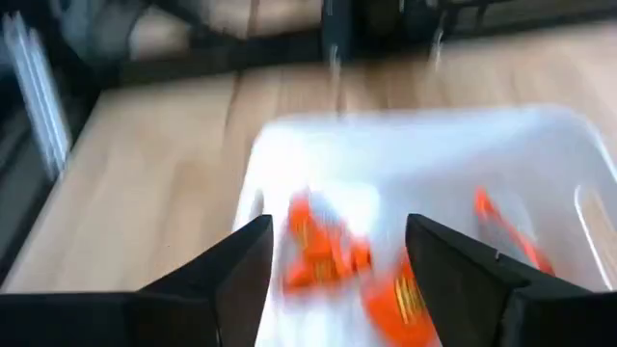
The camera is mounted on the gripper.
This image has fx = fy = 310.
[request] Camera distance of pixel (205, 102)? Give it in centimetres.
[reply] 36.7 centimetres
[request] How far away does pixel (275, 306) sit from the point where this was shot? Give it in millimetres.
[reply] 222 millimetres
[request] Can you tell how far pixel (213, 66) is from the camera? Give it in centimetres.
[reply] 37.3 centimetres
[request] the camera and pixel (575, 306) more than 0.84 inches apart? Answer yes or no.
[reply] yes
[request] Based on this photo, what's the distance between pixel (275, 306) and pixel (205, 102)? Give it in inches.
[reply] 9.8 inches
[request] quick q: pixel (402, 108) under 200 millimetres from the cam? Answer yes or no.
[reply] no
